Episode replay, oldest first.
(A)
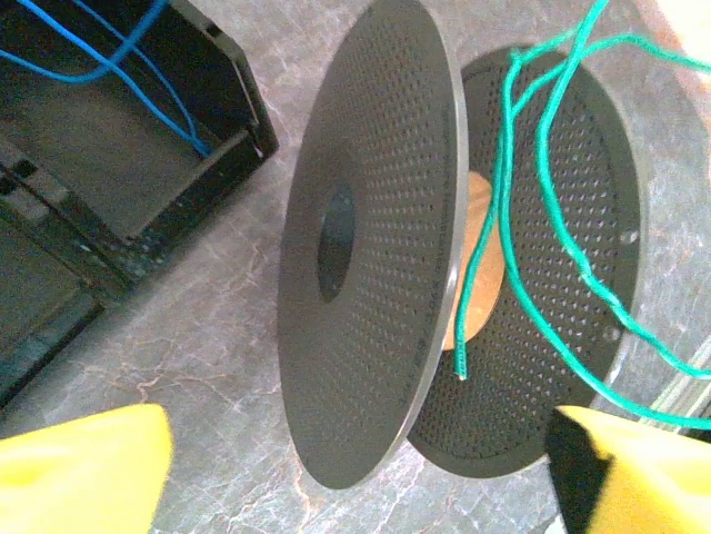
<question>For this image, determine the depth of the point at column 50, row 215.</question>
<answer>About 0.178 m</answer>
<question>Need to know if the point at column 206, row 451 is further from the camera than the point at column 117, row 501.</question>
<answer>Yes</answer>
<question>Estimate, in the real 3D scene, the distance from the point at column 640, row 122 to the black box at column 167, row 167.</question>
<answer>About 0.490 m</answer>
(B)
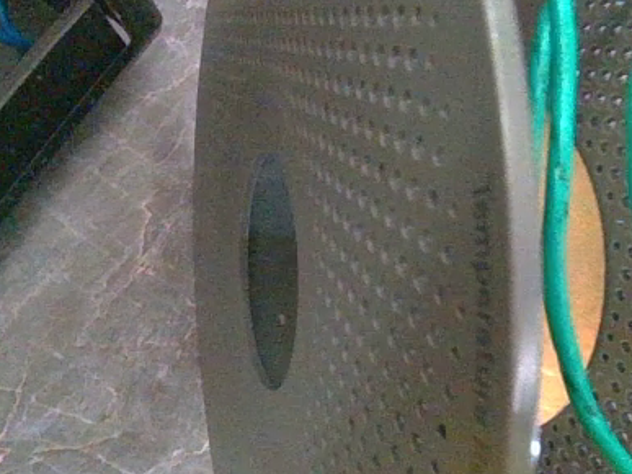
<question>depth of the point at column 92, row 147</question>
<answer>About 0.238 m</answer>
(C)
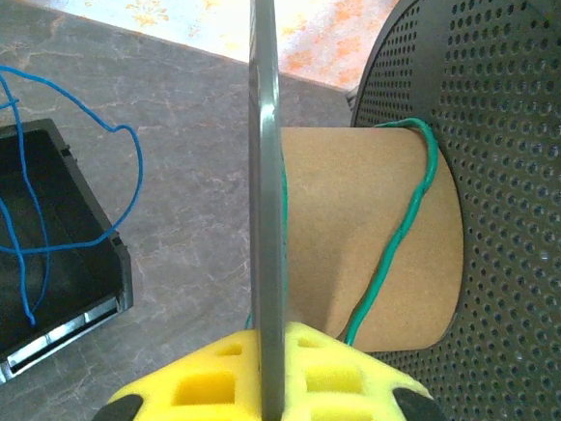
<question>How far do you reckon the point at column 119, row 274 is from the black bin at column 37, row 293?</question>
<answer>About 0.081 m</answer>
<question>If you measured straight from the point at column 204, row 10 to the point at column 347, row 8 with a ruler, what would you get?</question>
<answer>About 0.231 m</answer>
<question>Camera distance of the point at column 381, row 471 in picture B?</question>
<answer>About 0.083 m</answer>
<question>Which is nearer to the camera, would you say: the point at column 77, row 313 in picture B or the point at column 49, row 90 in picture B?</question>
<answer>The point at column 49, row 90 in picture B</answer>
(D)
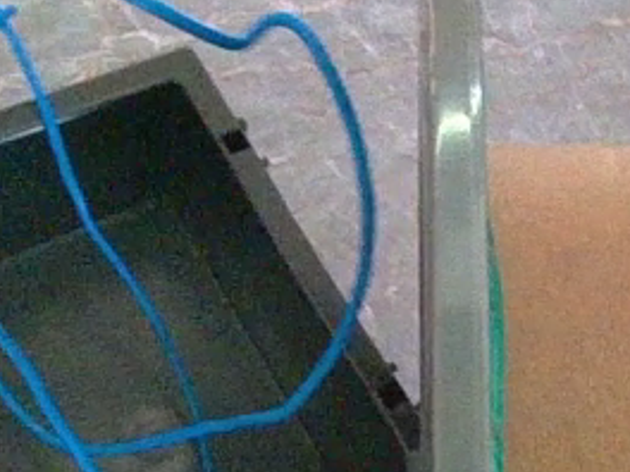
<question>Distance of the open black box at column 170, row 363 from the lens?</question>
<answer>About 0.340 m</answer>
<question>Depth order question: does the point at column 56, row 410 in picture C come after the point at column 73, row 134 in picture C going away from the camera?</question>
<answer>No</answer>
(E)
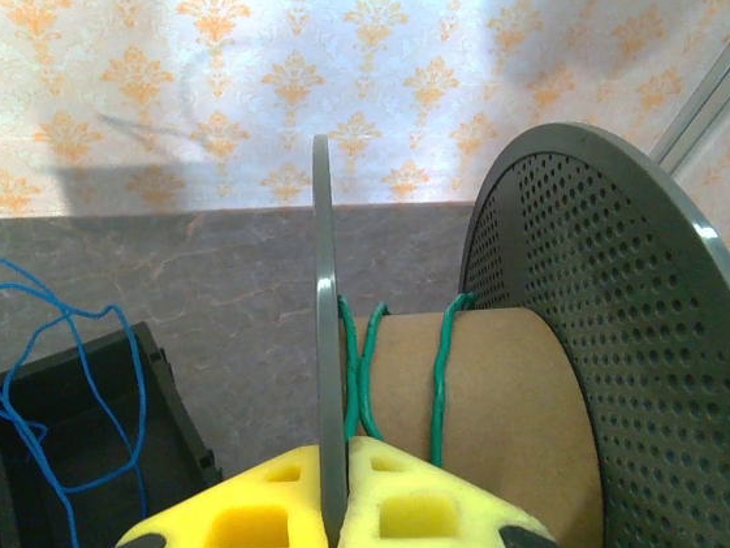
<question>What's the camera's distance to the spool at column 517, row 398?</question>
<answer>About 0.135 m</answer>
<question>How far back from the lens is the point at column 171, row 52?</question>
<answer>About 0.445 m</answer>
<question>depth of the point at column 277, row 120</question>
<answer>About 0.522 m</answer>
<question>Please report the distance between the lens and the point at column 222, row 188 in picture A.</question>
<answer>About 0.252 m</answer>
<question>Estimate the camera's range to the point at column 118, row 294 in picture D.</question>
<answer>About 0.347 m</answer>
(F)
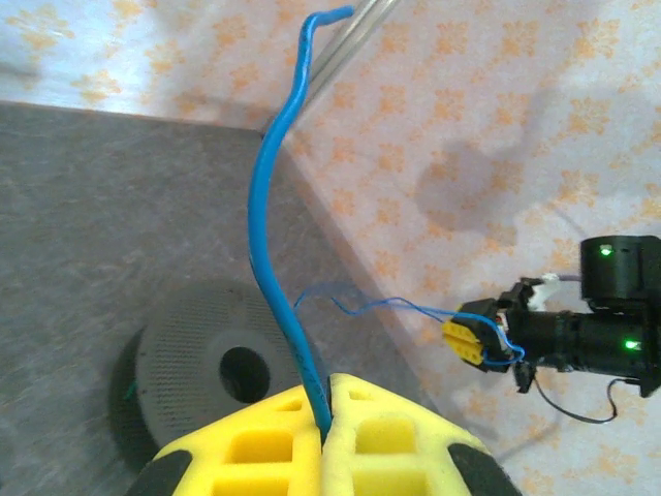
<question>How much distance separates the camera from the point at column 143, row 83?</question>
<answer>About 0.538 m</answer>
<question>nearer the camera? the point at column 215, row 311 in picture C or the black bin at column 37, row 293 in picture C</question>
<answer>The black bin at column 37, row 293 in picture C</answer>
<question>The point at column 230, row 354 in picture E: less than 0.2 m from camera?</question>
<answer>No</answer>
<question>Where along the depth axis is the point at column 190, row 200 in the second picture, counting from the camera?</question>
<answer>About 0.247 m</answer>
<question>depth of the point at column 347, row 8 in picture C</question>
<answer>About 0.601 m</answer>
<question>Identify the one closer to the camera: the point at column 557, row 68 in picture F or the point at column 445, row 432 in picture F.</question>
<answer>The point at column 445, row 432 in picture F</answer>
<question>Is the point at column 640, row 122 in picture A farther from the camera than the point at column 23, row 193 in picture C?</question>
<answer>Yes</answer>
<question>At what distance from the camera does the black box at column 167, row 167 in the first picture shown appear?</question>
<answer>About 0.274 m</answer>
